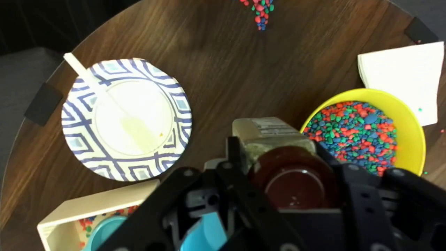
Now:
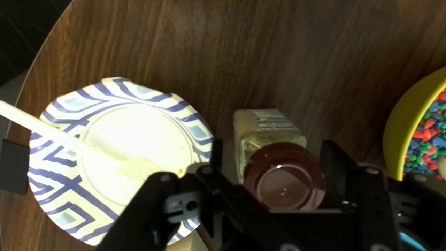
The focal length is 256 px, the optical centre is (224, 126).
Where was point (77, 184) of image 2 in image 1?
[88, 124]
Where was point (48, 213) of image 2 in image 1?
[66, 135]
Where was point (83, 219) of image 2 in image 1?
[87, 148]
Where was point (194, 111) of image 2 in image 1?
[183, 91]
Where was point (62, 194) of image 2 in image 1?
[78, 126]
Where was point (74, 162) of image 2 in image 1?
[91, 109]
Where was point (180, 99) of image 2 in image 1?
[176, 82]
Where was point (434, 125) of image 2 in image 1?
[321, 134]
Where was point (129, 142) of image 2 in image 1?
[132, 105]
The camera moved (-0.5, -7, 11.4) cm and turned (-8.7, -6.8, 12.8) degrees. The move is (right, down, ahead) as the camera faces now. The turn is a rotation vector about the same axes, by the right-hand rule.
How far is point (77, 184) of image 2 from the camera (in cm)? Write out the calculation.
Same point in image 1: (88, 124)
Lens distortion: small
Corrected for the turn = (88, 124) rotated by (8.7, 6.8, -12.8) degrees = (123, 112)
Disparity in y = 112 - 184 = -72 px
Pixels from centre = 112 - 126 = -14 px
Depth = (focal length · move down - pixels from centre · move ahead) / disparity = (256 · (-7) - (-14) · 11.4) / (-72) = (-1792 - (-159.6)) / (-72) = -1632.4 / (-72) = 22.7 cm
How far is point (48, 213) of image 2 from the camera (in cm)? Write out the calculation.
Same point in image 1: (66, 135)
Lens distortion: small
Corrected for the turn = (66, 135) rotated by (8.7, 6.8, -12.8) degrees = (107, 126)
Disparity in y = 126 - 213 = -87 px
Pixels from centre = 126 - 126 = 0 px
Depth = (focal length · move down - pixels from centre · move ahead) / disparity = (256 · (-7) - 0 · 11.4) / (-87) = (-1792 - 0) / (-87) = -1792 / (-87) = 20.6 cm
